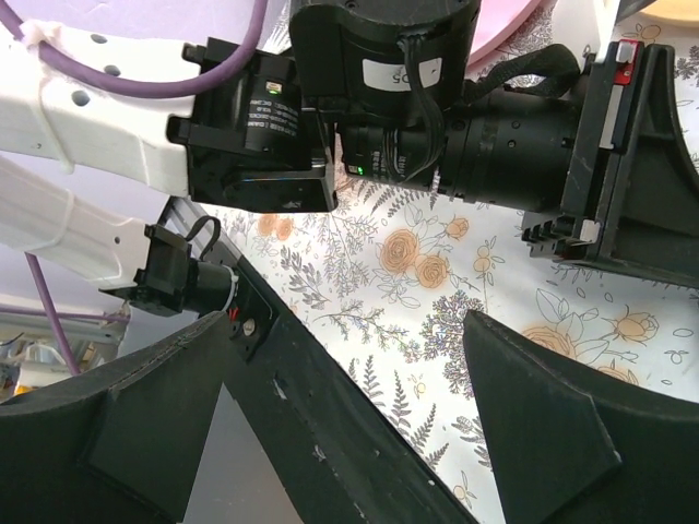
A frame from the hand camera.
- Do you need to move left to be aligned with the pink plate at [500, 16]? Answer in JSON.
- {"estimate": false}
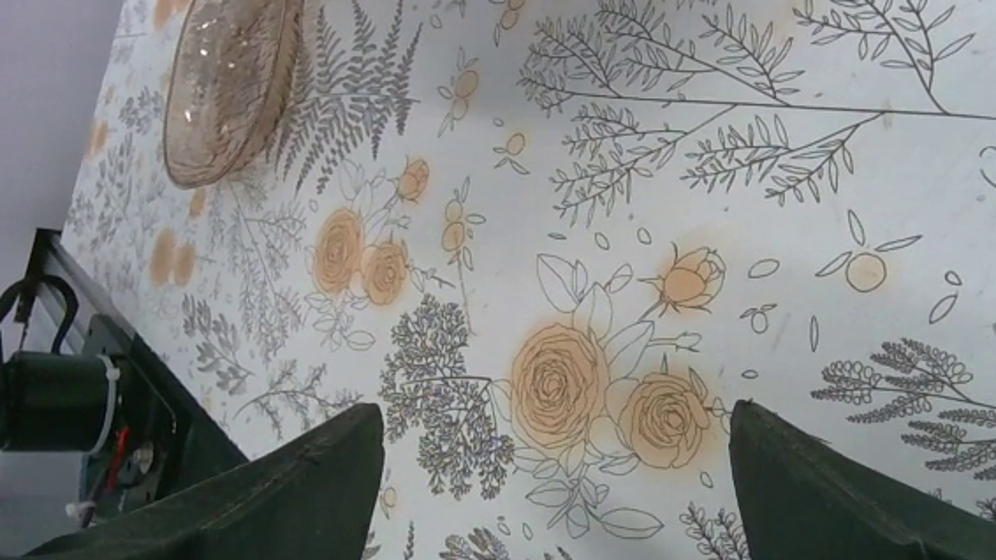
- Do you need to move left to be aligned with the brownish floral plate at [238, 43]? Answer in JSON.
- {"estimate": true}
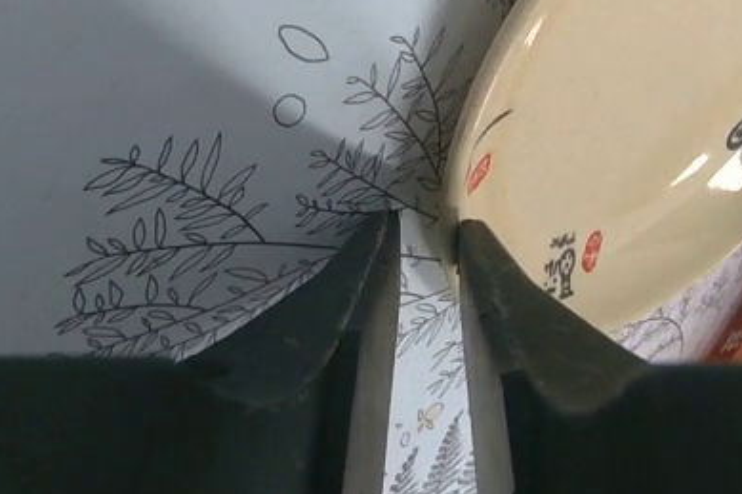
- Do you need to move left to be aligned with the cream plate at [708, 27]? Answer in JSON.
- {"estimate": false}
